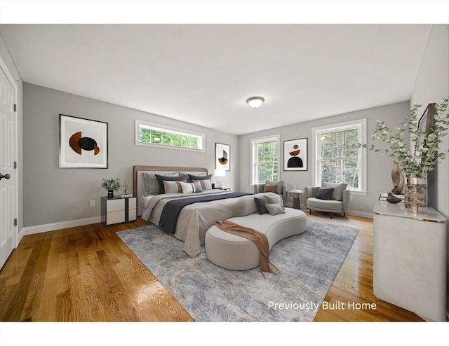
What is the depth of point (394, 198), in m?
1.813
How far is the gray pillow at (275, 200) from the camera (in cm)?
285.4
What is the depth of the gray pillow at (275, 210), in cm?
268.6
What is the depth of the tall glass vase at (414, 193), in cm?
141.3
